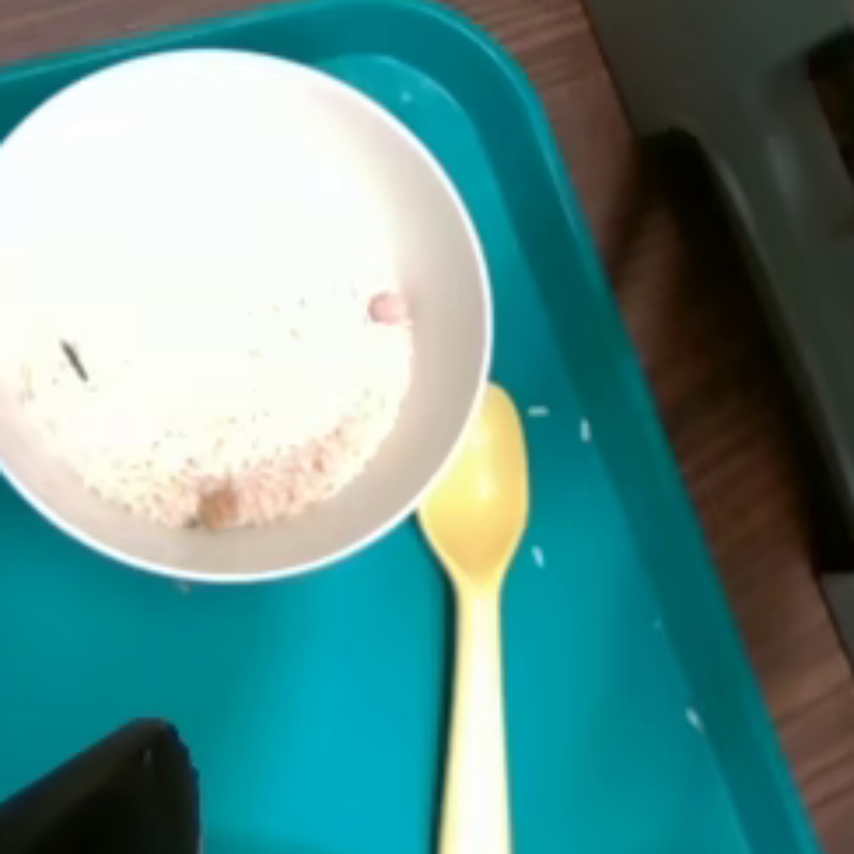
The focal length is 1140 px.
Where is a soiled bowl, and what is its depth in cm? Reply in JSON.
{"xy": [131, 159], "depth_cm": 27.0}
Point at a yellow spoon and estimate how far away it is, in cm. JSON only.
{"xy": [481, 498], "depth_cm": 31.4}
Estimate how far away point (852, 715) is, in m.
0.38
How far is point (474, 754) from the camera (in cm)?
30.7
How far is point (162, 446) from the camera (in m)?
0.28
